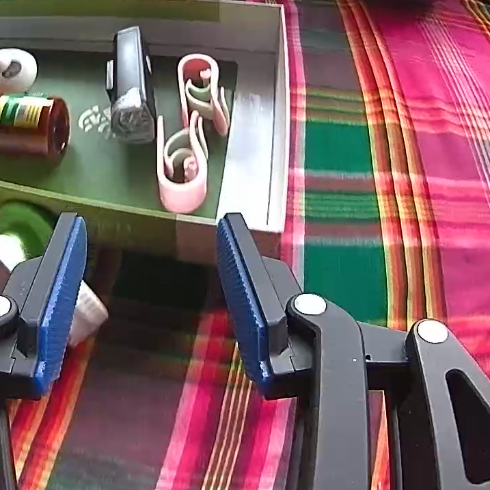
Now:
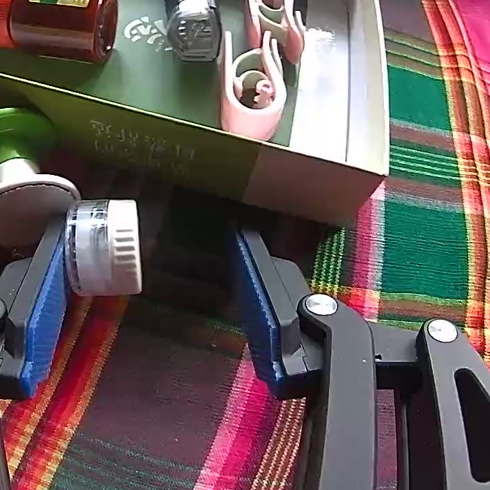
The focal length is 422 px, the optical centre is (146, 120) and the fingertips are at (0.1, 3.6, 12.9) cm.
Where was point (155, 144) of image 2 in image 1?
[101, 224]
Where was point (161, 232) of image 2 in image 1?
[115, 287]
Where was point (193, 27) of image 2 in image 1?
[131, 117]
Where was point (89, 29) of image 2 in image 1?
[43, 133]
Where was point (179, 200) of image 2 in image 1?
[127, 261]
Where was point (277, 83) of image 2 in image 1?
[200, 159]
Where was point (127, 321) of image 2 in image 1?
[94, 358]
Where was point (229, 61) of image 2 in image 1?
[161, 144]
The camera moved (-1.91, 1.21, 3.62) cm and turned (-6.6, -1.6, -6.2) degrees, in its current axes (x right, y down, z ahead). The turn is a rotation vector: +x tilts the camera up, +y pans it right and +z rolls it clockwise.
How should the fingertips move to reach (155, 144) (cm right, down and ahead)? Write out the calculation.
Match in image 1: (101, 224)
Lens distortion: small
Without the rotation = (101, 224) rotated by (6.6, 1.6, 6.2) degrees = (106, 169)
Parallax in x = 106 − 155 = -49 px
Pixels from centre = 106 − 146 = -40 px
Depth = (focal length × move right − pixels from centre × move ahead) ÷ parallax = (422 × (-1.91) − (-40) × 3.62) ÷ (-49) = (-806.02 − (-144.8)) ÷ (-49) = -661.22 ÷ (-49) = 13.5 cm
Right of the camera = (x − centre x) × depth ÷ focal length = (155 − 146) × 13.5 ÷ 422 = 0.3 cm
Down from the camera = (y − centre y) × depth ÷ focal length = (144 − 120) × 13.5 ÷ 422 = 0.8 cm
From the fingertips = (right, down, depth) − fingertips = (0.3, 0.8, 13.5) − (0.1, 3.6, 12.9) = (0.2, -2.8, 0.6) cm
Between the fingers? no
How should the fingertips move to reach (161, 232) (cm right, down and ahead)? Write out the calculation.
Match in image 1: (115, 287)
Lens distortion: too large to triangulate
Depth by eye ≈ 13.2 cm
Right of the camera = (x − centre x) × depth ÷ focal length = (161 − 146) × 13.2 ÷ 422 = 0.5 cm
Down from the camera = (y − centre y) × depth ÷ focal length = (232 − 120) × 13.2 ÷ 422 = 3.5 cm
From the fingertips = (right, down, depth) − fingertips = (0.5, 3.5, 13.2) − (0.1, 3.6, 12.9) = (0.4, -0.1, 0.3) cm
Between the fingers? yes
